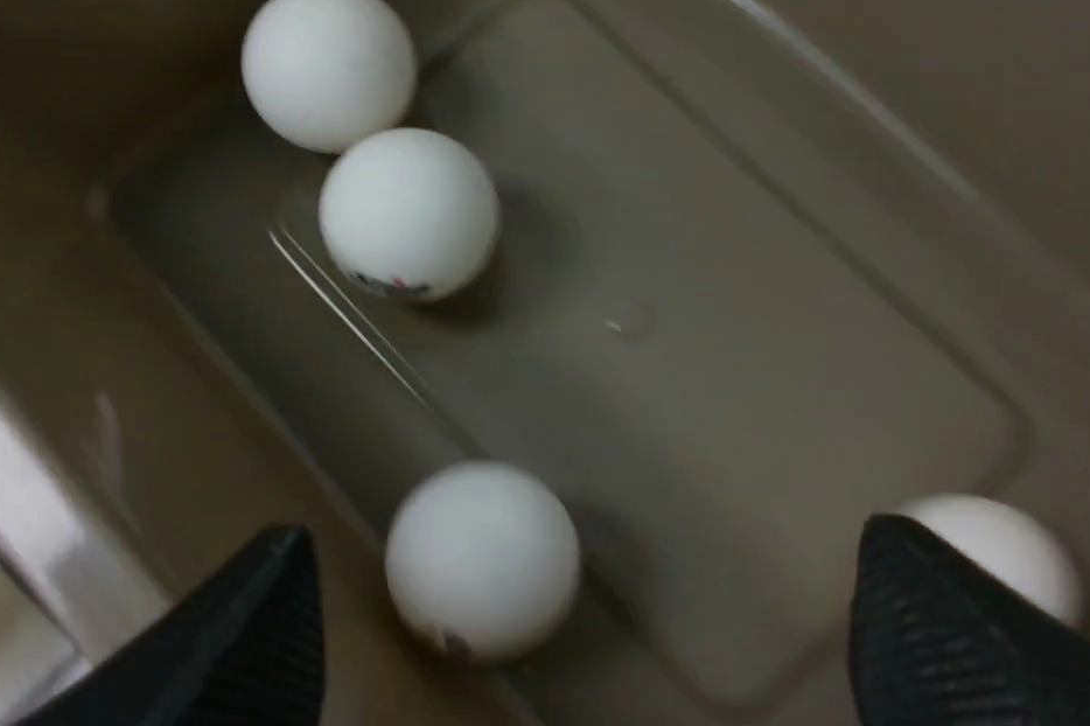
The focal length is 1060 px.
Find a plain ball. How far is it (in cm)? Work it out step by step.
Pixel: (327, 47)
Edges: (251, 101), (404, 24)
Size in pixels = √((404 − 251)² + (101 − 24)²) = 171 px
Real size ≈ 4.1 cm
Distance = focal length × real size / size in pixels = 1060 × 4.1 / 171 = 25.4 cm
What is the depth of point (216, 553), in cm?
18.0
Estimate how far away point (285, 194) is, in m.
0.272
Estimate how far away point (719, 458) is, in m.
0.255
